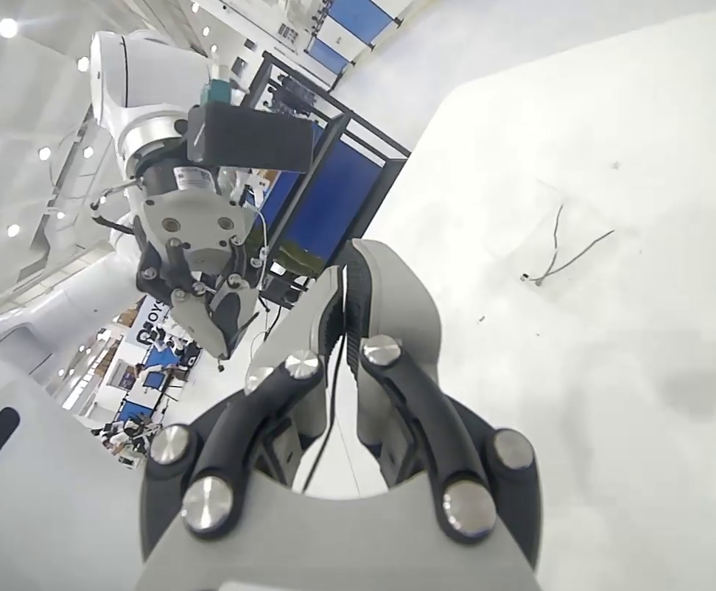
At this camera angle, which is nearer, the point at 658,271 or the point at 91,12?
the point at 658,271

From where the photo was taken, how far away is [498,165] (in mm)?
508

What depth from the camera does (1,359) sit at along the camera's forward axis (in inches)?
15.30

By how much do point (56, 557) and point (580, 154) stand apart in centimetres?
67.8

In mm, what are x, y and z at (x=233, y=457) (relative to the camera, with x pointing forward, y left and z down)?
(66, 23, 30)

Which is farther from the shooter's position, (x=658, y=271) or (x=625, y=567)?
(x=658, y=271)

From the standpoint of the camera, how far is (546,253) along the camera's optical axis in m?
0.38

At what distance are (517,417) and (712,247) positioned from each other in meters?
0.20

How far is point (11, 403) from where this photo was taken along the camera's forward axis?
1.083 feet

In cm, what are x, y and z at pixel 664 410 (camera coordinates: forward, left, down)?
(24.3, -20.6, 7.6)

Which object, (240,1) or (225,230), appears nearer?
(225,230)

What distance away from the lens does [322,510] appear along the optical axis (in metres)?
0.06

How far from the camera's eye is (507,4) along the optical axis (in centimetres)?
219.4

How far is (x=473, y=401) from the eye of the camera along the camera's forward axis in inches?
14.84

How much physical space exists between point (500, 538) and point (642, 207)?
357 millimetres

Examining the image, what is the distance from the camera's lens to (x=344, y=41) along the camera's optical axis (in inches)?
196.09

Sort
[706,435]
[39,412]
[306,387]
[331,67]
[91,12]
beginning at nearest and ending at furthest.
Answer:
[306,387] → [706,435] → [39,412] → [91,12] → [331,67]

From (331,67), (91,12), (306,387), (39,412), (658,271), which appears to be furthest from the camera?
(331,67)

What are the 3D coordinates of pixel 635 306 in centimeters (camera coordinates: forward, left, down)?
(28.4, -21.9, 0.8)

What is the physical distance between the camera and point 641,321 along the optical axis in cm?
27.6

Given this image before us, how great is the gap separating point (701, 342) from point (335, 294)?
0.27 metres

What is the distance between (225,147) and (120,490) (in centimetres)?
42.7

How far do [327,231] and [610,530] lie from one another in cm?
167.0
